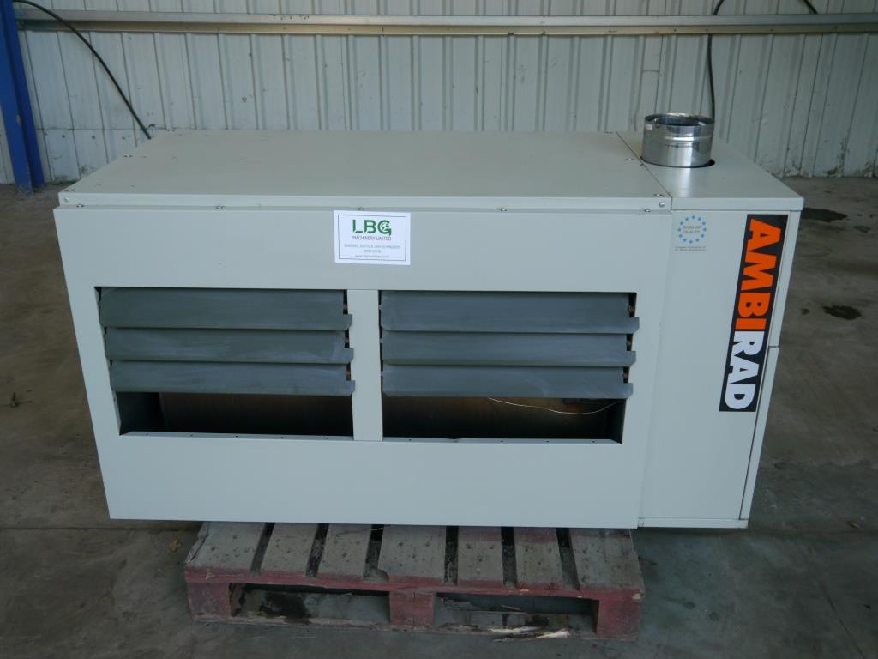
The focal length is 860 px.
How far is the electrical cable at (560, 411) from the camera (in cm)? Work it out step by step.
Opposite edges: (488, 400), (615, 405)
Real size: about 28.6 cm
Size in the image = sqrt((615 - 488)^2 + (405 - 400)^2) = 127 px
Distance from the camera = focal length * real size / size in the image = 860 * 28.6 / 127 = 193.7 cm
